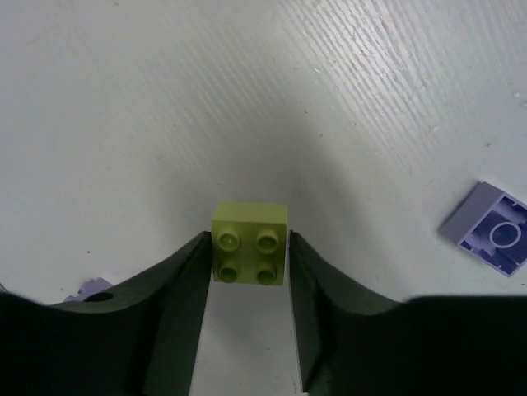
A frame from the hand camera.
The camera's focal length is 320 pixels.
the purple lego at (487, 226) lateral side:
Right
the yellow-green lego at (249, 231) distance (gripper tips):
1.7 centimeters
